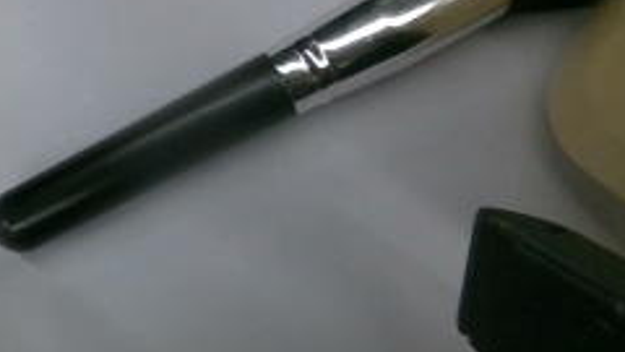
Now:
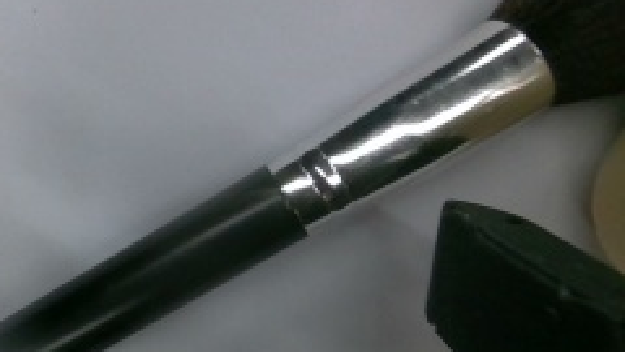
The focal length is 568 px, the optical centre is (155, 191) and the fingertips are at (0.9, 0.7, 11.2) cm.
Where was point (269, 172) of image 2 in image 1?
[267, 56]
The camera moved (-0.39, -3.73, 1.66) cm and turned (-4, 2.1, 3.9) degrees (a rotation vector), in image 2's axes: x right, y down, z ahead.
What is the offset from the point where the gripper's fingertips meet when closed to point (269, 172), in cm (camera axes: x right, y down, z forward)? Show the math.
Same point in image 1: (267, 56)
Lens distortion: small
Corrected for the turn = (267, 56) rotated by (4, -2.1, -3.9) degrees = (237, 8)
Disparity in y = 8 − 172 = -164 px
Pixels from centre = 8 − 191 = -183 px
Depth = (focal length × move down − pixels from centre × move ahead) ÷ disparity = (568 × (-3.73) − (-183) × 1.66) ÷ (-164) = (-2118.64 − (-303.78)) ÷ (-164) = -1814.86 ÷ (-164) = 11.1 cm
Right of the camera = (x − centre x) × depth ÷ focal length = (269 − 155) × 11.1 ÷ 568 = 2.2 cm
Down from the camera = (y − centre y) × depth ÷ focal length = (172 − 191) × 11.1 ÷ 568 = -0.4 cm
Offset = (right, down, depth) − fingertips = (2.2, -0.4, 11.1) − (0.9, 0.7, 11.2) = (1.3, -1.1, -0.1) cm
Between the fingers? maybe
